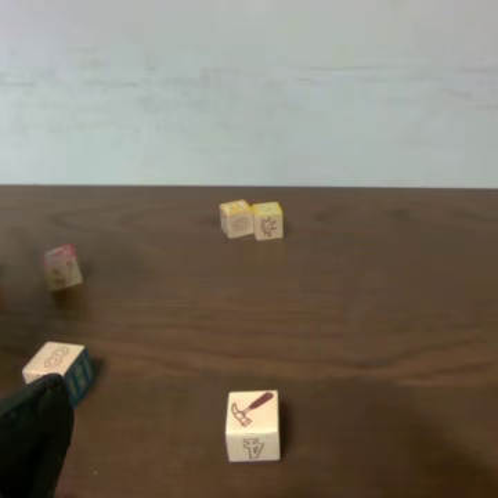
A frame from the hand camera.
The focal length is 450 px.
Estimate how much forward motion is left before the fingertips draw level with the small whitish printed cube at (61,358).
166mm in the pointing direction.

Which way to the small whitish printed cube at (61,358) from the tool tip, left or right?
Left for the small whitish printed cube at (61,358).

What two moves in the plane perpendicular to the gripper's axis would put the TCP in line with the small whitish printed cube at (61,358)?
You'd move 148mm left and 119mm down.

